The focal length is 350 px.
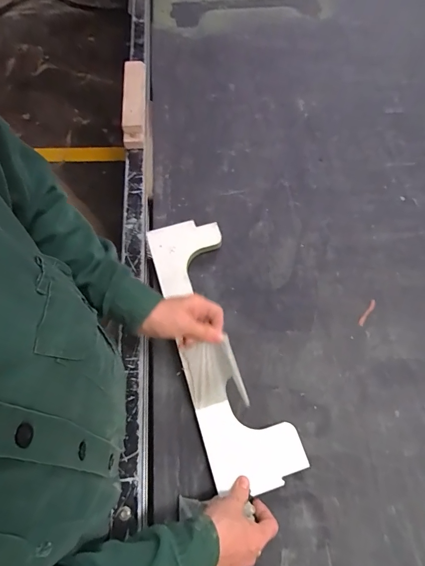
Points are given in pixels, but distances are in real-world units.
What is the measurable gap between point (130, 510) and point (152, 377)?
0.172 m

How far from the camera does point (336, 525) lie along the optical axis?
1.500ft

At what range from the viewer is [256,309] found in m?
0.587

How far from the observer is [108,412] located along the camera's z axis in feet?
1.167

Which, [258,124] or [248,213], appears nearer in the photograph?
[248,213]

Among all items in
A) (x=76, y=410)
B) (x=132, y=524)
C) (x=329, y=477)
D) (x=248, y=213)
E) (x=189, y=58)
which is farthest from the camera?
(x=189, y=58)

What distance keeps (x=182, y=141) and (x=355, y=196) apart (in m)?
0.399

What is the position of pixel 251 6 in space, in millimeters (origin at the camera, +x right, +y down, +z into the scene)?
(114, -817, 1020)

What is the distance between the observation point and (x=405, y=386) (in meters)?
0.537

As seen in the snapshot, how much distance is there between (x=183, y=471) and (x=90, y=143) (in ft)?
6.561

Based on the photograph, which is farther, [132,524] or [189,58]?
[189,58]

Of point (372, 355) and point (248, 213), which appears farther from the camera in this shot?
point (248, 213)

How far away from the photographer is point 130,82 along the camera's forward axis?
0.758m

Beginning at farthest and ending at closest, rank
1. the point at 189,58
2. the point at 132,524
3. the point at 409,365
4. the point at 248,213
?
1. the point at 189,58
2. the point at 248,213
3. the point at 409,365
4. the point at 132,524

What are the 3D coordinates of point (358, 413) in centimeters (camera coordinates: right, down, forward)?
(21.9, 19.5, 51.7)

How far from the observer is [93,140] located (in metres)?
2.017

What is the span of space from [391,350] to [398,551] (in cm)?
26.8

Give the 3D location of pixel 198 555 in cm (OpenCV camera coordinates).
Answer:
(-1.4, 27.9, 35.3)

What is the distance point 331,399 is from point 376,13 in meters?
1.200

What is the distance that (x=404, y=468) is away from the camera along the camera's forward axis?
0.488 metres

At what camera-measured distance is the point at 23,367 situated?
22.8 centimetres

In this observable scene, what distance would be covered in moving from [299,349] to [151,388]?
0.797 ft

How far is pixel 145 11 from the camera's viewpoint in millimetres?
970
